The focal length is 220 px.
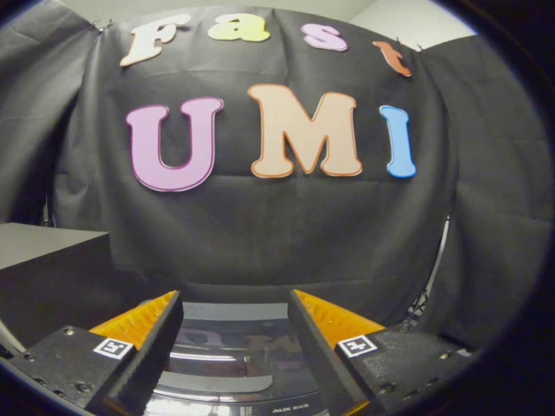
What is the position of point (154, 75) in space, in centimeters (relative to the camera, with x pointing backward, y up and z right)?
(-47.5, 47.6, -35.7)

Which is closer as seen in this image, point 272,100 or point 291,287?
point 272,100

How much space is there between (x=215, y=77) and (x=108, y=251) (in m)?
0.594

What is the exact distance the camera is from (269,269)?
62.3 centimetres

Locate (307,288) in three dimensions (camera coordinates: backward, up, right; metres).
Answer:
(-0.651, -0.291, 0.104)

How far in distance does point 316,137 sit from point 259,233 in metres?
0.347

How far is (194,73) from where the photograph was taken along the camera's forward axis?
49.6 cm

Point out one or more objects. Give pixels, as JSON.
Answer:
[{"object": "washing machine", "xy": [229, 311]}, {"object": "control strip", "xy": [223, 415]}, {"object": "grey box-like block", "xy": [29, 258]}]

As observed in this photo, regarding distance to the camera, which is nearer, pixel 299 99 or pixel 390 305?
pixel 299 99

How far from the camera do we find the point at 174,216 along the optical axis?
22.29 inches

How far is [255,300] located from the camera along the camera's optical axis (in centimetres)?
63.3

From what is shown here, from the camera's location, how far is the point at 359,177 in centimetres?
63.0

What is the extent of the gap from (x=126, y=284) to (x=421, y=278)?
3.834ft

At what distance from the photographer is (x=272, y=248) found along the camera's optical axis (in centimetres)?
61.5

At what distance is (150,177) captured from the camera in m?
0.533

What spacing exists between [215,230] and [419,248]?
2.505ft

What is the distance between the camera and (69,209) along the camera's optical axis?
478 mm

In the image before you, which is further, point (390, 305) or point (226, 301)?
point (390, 305)
